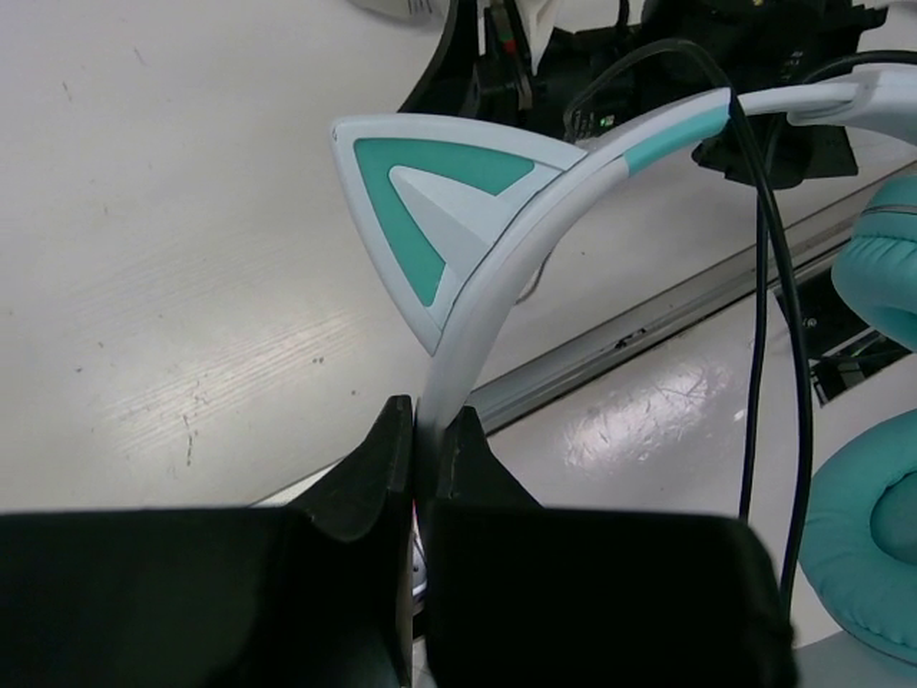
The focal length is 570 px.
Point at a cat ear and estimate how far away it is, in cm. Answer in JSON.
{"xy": [434, 185], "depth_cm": 11.7}
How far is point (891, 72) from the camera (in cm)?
12.4
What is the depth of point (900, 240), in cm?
13.7
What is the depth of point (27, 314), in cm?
44.5
